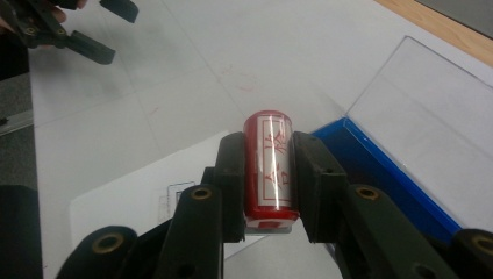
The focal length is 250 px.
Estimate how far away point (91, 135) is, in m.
0.255
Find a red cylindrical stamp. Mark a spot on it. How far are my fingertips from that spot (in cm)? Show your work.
Where the fingertips would meet: at (266, 153), depth ≈ 11.2 cm
Red cylindrical stamp: at (271, 213), depth ≈ 8.3 cm
Forward = object depth - fingertip depth = 8.3 - 11.2 = -2.9 cm
Right of the fingertips ≈ 0.0 cm
Down from the fingertips ≈ 1.8 cm
Straight-line distance = √(forward² + right² + down²) = √((-2.9)² + 0.0² + 1.8²) = 3.4 cm
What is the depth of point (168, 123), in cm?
26.3
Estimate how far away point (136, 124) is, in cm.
26.3
